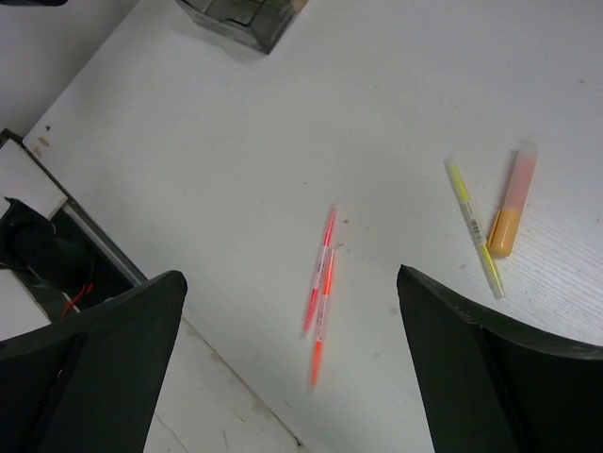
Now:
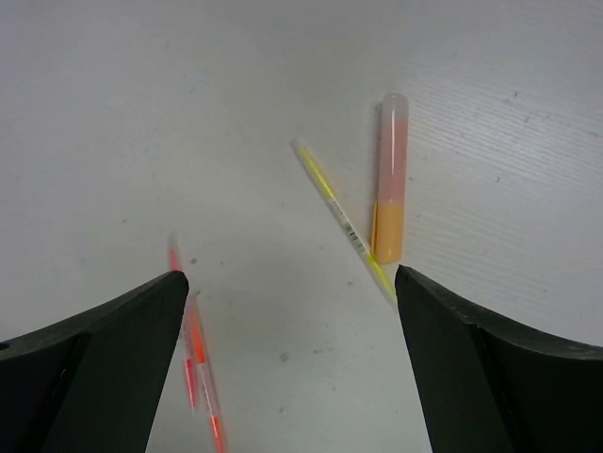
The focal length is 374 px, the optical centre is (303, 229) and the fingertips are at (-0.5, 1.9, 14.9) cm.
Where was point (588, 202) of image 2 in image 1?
out of view
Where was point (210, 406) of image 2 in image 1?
[321, 331]
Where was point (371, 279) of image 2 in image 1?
[481, 266]
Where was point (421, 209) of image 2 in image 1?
[533, 225]
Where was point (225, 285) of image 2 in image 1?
[364, 244]
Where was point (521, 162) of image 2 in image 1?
out of view
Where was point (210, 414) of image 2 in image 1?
[317, 338]
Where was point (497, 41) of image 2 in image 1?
out of view
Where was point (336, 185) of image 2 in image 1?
[471, 194]
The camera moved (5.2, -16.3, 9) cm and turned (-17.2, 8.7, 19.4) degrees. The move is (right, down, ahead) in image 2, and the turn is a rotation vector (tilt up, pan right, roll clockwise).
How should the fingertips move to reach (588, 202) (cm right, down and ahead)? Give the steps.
In image 1: out of view, so can't triangulate
Estimated depth ≈ 25.7 cm
Right of the camera ≈ 19.9 cm
Down from the camera ≈ -1.9 cm
From the fingertips = (right, down, depth) - fingertips = (19.9, -1.9, 25.7) - (-0.5, 1.9, 14.9) = (20.4, -3.8, 10.8) cm
Between the fingers? no
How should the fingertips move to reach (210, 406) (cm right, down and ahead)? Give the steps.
In image 1: (321, 331)
Lens distortion: small
Corrected for the turn = (321, 331) rotated by (17.2, -8.7, -19.4) degrees = (278, 216)
Disparity in y = 216 - 406 = -190 px
Pixels from centre = 216 - 229 = -13 px
Depth = (focal length · move down - pixels from centre · move ahead) / disparity = (374 · (-16.3) - (-13) · 9) / (-190) = (-6096.2 - (-117)) / (-190) = -5979.2 / (-190) = 31.5 cm
Right of the camera ≈ -7.9 cm
Down from the camera ≈ 15.1 cm
From the fingertips = (right, down, depth) - fingertips = (-7.9, 15.1, 31.5) - (-0.5, 1.9, 14.9) = (-7.4, 13.2, 16.6) cm
Between the fingers? no
